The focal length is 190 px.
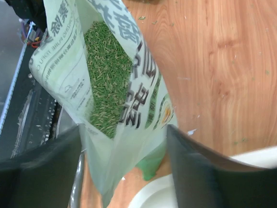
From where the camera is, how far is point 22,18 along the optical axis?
359 mm

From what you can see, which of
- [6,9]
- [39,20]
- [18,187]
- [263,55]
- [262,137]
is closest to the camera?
[18,187]

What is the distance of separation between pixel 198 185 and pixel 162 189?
142 mm

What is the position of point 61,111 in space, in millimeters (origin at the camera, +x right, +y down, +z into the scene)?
(-139, 13, 333)

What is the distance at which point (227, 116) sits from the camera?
0.294 meters

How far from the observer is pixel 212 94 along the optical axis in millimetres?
309

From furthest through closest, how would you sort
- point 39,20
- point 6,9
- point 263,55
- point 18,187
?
point 6,9
point 39,20
point 263,55
point 18,187

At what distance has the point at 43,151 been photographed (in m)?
0.088

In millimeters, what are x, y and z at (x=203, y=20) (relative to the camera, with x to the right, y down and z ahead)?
(123, -158, 355)

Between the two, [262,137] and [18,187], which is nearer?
[18,187]

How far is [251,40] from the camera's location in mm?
322

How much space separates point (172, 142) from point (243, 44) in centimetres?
28.7

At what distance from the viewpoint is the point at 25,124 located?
1.225 feet

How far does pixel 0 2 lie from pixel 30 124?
1.330 ft

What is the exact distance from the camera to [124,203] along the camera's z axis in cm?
28.8

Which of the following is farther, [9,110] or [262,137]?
[9,110]

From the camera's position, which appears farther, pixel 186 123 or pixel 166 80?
pixel 166 80

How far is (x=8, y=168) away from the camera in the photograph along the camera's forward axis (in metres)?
0.060

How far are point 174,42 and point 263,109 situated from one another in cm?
18.5

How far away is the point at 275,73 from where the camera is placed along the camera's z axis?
297 millimetres

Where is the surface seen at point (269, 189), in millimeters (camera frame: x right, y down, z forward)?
(29, 19, 41)

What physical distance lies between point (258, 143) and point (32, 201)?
0.971 ft
